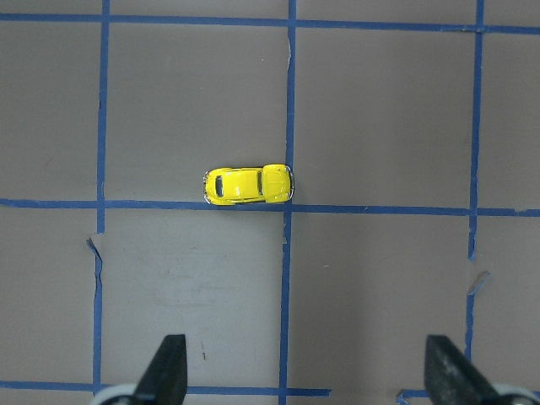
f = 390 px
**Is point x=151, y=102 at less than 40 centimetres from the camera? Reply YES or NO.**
NO.

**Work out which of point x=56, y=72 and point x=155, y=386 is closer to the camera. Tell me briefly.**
I'd say point x=155, y=386.

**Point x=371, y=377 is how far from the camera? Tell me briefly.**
51.0 centimetres, roughly.

